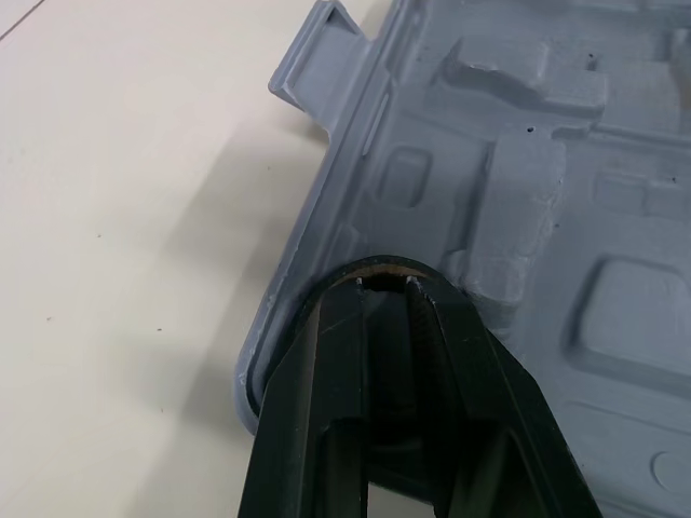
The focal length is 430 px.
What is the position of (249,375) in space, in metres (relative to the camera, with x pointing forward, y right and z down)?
(0.087, -0.020, 0.024)

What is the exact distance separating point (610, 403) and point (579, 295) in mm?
25

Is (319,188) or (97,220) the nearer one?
(319,188)

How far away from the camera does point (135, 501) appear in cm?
9.5

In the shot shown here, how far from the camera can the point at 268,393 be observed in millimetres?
65

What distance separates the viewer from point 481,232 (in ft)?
0.360

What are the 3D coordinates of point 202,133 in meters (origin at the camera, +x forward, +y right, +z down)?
(0.147, -0.050, -0.043)

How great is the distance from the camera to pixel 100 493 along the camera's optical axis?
9.7 cm

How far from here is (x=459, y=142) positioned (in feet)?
0.407

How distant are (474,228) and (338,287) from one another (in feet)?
0.138

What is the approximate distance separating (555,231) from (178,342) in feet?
0.337

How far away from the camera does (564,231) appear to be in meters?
0.110

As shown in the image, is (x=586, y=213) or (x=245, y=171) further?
(x=245, y=171)

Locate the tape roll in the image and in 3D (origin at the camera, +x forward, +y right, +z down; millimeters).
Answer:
(378,267), at (99, 7, 2)

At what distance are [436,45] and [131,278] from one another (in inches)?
4.87

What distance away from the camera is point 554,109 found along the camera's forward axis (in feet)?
0.417

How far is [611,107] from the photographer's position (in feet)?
0.418

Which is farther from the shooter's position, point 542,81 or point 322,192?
point 542,81
